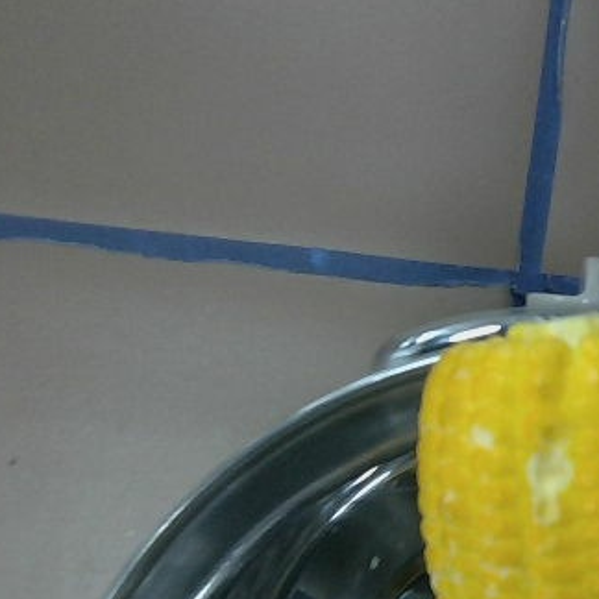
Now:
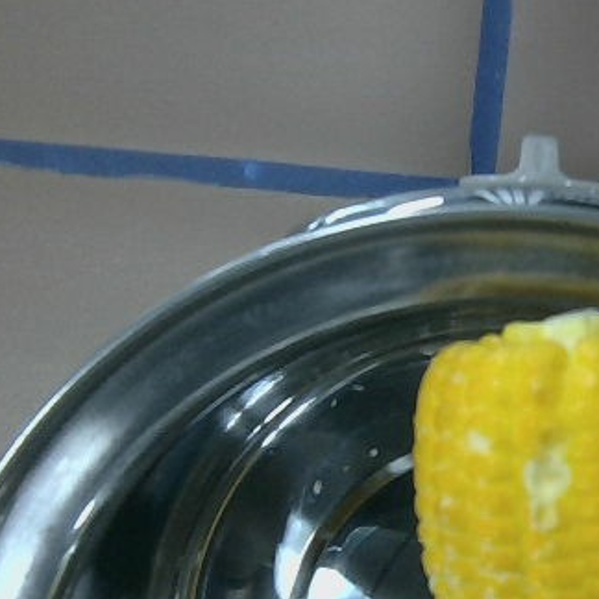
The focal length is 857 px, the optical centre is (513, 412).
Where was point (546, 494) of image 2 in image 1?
moved
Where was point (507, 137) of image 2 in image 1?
[553, 232]
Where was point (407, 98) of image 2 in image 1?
[463, 197]
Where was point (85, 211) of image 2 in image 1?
[163, 292]
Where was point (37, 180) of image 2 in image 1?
[120, 262]
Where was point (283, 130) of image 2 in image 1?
[349, 222]
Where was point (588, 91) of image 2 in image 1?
out of view
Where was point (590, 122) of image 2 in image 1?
out of view
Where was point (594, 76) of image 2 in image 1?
out of view
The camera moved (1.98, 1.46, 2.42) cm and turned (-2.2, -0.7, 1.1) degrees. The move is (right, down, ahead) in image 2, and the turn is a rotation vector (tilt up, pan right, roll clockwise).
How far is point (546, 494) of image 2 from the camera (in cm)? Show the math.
Same point in image 1: it moved, so can't triangulate
Depth ~ 12.0 cm
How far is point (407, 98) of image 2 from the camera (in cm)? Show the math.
Same point in image 1: (463, 197)
Lens distortion: small
With the camera's turn undone = (463, 197) rotated by (2.2, 0.7, -1.1) degrees = (469, 163)
Shift in y = 163 - 98 = 65 px
Pixels from centre = 163 - 412 = -249 px
Depth = (focal length * move down - pixels from centre * move ahead) / shift = (857 * 1.46 - (-249) * 2.42) / 65 = (1251.22 - (-602.58)) / 65 = 1853.8 / 65 = 28.5 cm
